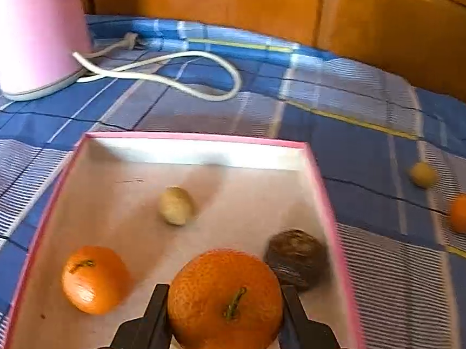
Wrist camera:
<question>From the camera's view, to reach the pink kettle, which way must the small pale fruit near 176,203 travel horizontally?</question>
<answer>Left.</answer>
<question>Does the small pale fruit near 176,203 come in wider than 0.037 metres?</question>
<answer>No.</answer>
